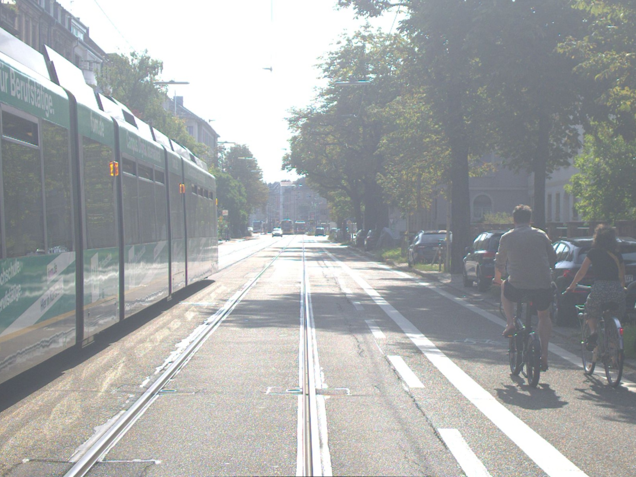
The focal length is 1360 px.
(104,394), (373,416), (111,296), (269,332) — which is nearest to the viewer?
(373,416)

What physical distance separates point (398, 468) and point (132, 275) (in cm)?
944

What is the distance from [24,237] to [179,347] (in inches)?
258

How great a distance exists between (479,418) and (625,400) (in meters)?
2.53

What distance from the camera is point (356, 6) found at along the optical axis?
40.9 m

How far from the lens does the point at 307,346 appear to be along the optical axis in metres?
17.7

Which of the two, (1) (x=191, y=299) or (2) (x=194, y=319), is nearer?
(2) (x=194, y=319)

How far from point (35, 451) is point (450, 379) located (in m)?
6.09

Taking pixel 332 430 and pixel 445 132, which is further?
pixel 445 132

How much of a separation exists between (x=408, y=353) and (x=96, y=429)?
275 inches

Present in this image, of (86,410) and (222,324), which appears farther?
(222,324)

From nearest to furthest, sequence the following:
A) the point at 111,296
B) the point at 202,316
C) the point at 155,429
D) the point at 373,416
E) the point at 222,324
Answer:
1. the point at 155,429
2. the point at 373,416
3. the point at 111,296
4. the point at 222,324
5. the point at 202,316

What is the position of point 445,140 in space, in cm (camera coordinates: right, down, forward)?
(387, -296, 4126)

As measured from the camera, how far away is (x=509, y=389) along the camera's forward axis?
13.7 metres

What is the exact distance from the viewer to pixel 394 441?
9.87 metres

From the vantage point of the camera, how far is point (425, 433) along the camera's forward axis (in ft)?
34.1

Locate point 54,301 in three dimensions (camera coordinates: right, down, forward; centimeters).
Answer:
(-242, 58, 1251)

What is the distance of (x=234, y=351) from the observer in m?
17.0

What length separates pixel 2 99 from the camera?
10.7m

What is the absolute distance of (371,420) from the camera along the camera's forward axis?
36.3 ft

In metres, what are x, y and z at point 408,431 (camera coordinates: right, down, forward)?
(0.69, 1.47, 10.42)

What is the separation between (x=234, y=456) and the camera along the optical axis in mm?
9235

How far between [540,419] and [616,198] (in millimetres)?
37908
